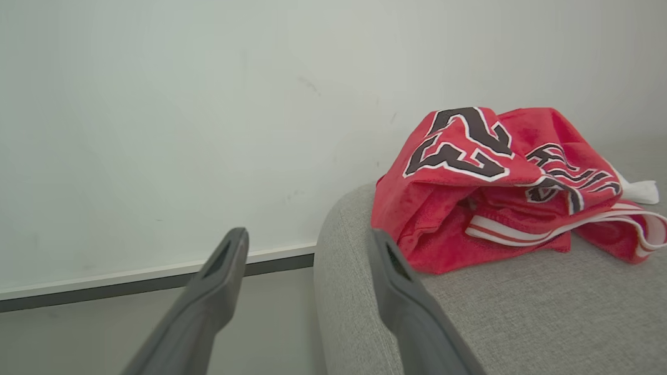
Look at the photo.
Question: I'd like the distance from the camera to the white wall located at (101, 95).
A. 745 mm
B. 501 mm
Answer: B

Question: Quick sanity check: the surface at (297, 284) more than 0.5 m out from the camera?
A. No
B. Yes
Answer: B

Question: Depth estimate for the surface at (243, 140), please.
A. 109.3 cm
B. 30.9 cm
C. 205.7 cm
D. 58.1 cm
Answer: D

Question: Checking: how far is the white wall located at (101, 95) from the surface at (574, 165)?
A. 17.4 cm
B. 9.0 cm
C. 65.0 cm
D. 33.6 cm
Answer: C

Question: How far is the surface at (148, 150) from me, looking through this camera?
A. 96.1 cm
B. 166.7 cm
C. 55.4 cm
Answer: C

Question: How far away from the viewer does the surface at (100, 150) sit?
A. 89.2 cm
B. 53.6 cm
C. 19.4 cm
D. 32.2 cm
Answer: B

